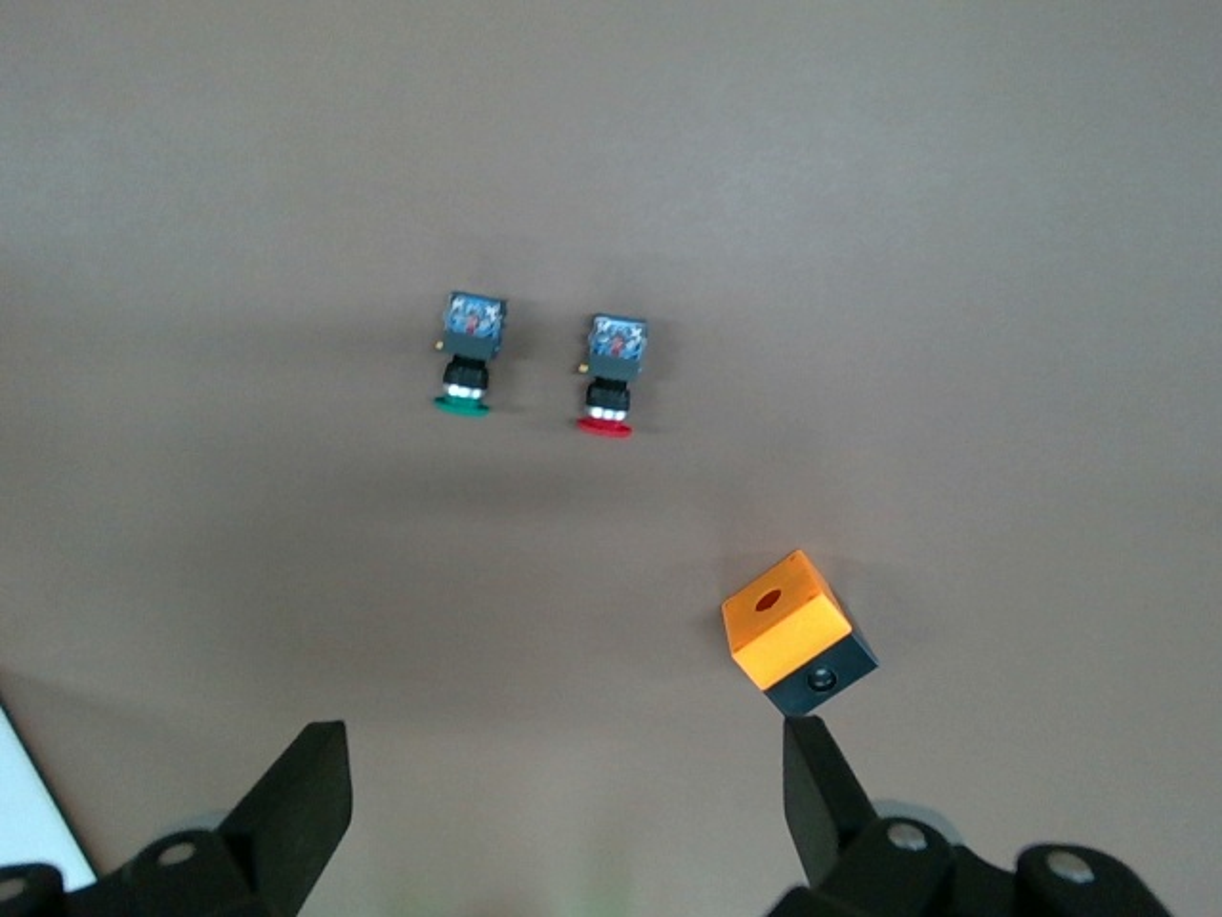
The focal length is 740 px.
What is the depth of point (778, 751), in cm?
58.0
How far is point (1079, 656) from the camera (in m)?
0.546
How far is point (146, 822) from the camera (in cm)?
62.6
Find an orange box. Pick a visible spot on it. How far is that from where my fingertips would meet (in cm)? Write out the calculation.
Where the fingertips would meet: pixel (566, 730), depth: about 16.4 cm
Orange box: pixel (797, 633), depth: about 47.1 cm
Forward = object depth - fingertip depth = 47.1 - 16.4 = 30.7 cm
Right of the fingertips: about 12.7 cm
Down from the fingertips: about 5.0 cm
Total distance = sqrt(forward^2 + right^2 + down^2) = sqrt(30.7^2 + 12.7^2 + 5.0^2) = 33.6 cm
